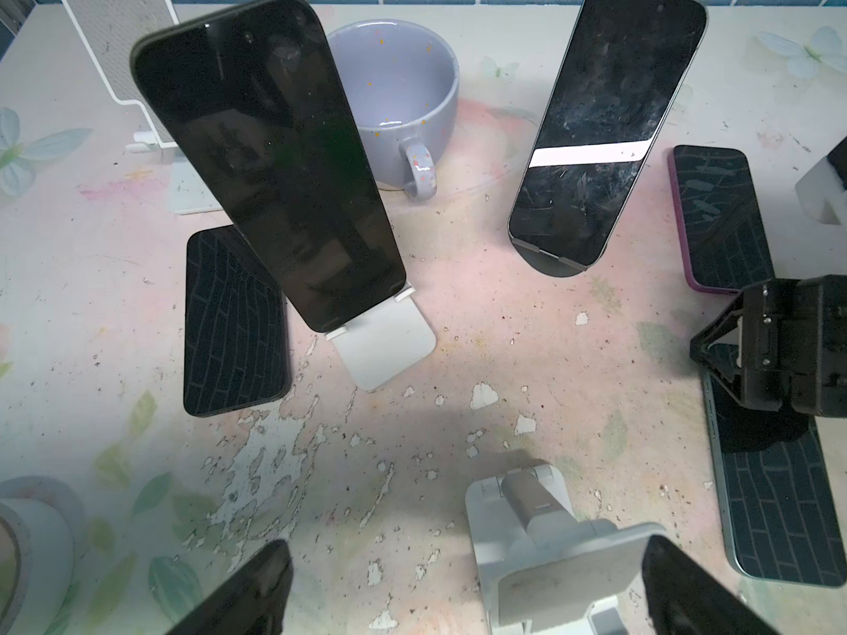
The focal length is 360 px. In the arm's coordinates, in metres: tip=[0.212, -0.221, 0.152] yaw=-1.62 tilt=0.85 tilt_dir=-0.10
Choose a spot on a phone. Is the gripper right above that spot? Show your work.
Phone: at (236, 75)
Going straight down, the gripper lands at: (447, 523)
Gap right in the image ≈ -0.088 m
Gap up in the image ≈ 0.157 m
Image right, in the arm's axes = (cos(yaw), sin(yaw)) = (cos(-1.62), sin(-1.62)) = (-0.049, -0.999)
Image up, in the arm's axes = (-sin(yaw), cos(yaw)) = (0.999, -0.049)
Move = gap right × image right + gap up × image up = -0.088 × (-0.049, -0.999) + 0.157 × (0.999, -0.049) = (0.161, 0.080) m
Target = tip + move = (0.212, -0.221) + (0.161, 0.080) = (0.373, -0.141) m
Length of the move = √(0.161² + 0.080²) = 0.180 m
Lined up (within 0.02 m)? 0.180 ≥ 0.02, so no
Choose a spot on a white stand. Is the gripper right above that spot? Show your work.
White stand: at (388, 338)
Going straight down, the gripper lands at: (447, 523)
Gap right in the image ≈ -0.046 m
Gap up in the image ≈ 0.117 m
Image right, in the arm's axes = (cos(yaw), sin(yaw)) = (cos(-1.62), sin(-1.62)) = (-0.049, -0.999)
Image up, in the arm's axes = (-sin(yaw), cos(yaw)) = (0.999, -0.049)
Move = gap right × image right + gap up × image up = -0.046 × (-0.049, -0.999) + 0.117 × (0.999, -0.049) = (0.119, 0.040) m
Target = tip + move = (0.212, -0.221) + (0.119, 0.040) = (0.331, -0.181) m
Length of the move = √(0.119² + 0.040²) = 0.126 m
Lined up (within 0.02 m)? 0.126 ≥ 0.02, so no
